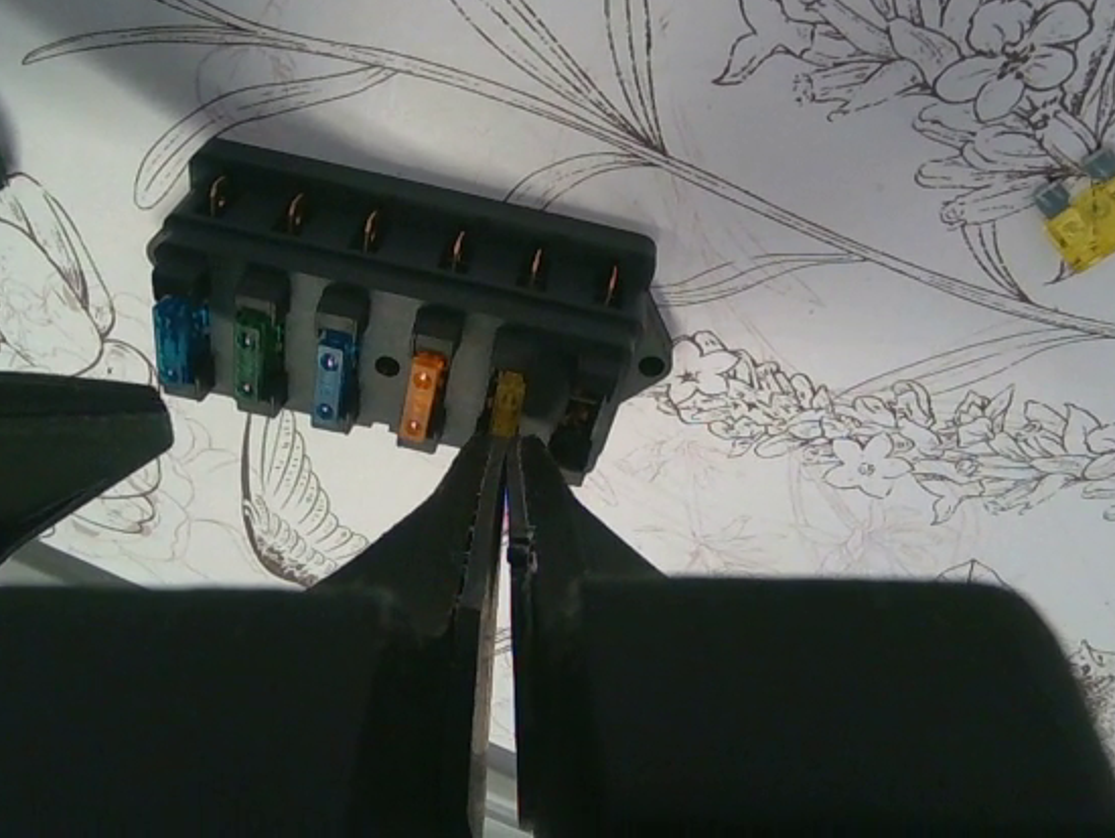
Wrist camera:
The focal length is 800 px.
The width of the fuse box at (339, 295) is 1.9 inches.
The longest visible dimension of the fuse box at (339, 295) is 4.1 inches.
The z-distance from the camera to the fuse box at (339, 295) is 5.7 inches.
The thin yellow fuse at (511, 386) lies at roughly 5.9 inches from the camera.
